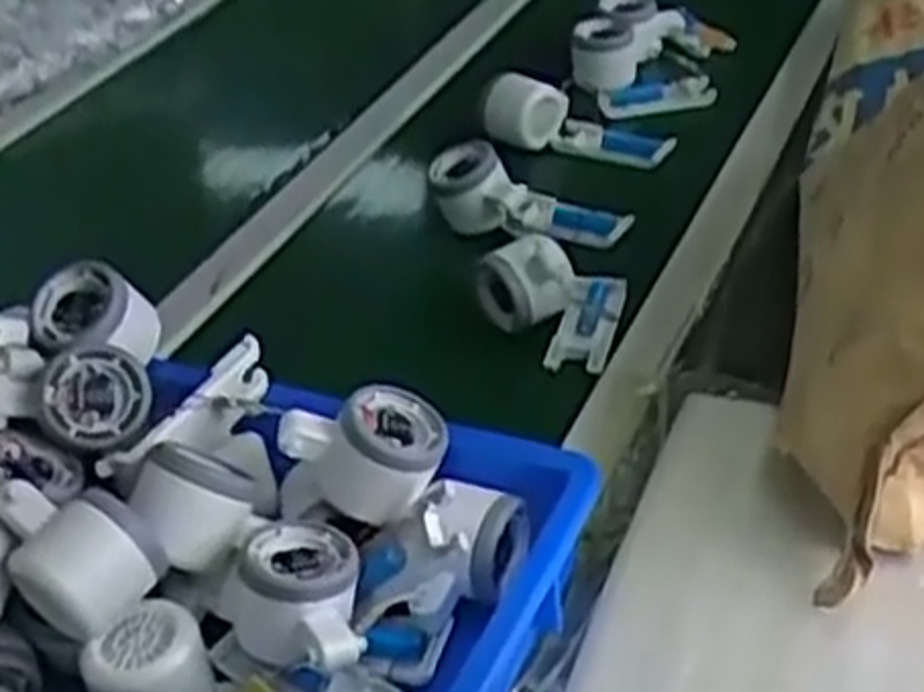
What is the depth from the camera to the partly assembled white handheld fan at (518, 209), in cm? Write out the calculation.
Edge pixels: (436, 156), (614, 245)
Physical size parallel to the image plane ≈ 15.4 cm
Size in the image = √((614 - 436)² + (245 - 156)²) = 199 px
Focal length ≈ 1320 px
Distance = focal length × physical size / size in the image = 1320 × 15.4 / 199 = 102.2 cm
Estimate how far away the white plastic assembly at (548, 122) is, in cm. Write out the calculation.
Edge pixels: (482, 97), (662, 160)
Physical size parallel to the image plane ≈ 16.6 cm
Size in the image = √((662 - 482)² + (160 - 97)²) = 191 px
Distance = focal length × physical size / size in the image = 1320 × 16.6 / 191 = 114.7 cm
